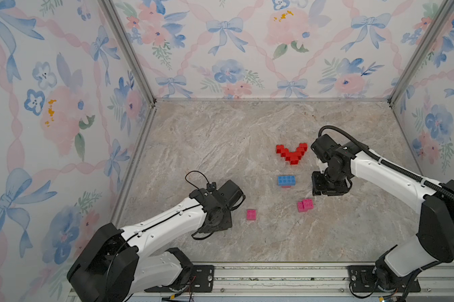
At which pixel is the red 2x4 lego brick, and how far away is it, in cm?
(290, 155), 100.9 cm
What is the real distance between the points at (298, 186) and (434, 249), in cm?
51.4
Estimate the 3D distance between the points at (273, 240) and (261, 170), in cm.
26.1
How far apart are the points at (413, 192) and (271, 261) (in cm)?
49.8
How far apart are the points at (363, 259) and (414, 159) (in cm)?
51.4
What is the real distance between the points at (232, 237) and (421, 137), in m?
0.869
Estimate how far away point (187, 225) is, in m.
0.549
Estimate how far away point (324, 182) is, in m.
0.755
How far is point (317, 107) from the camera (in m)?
1.205
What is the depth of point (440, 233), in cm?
43.8
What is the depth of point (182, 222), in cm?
53.6
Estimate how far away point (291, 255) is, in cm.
80.5
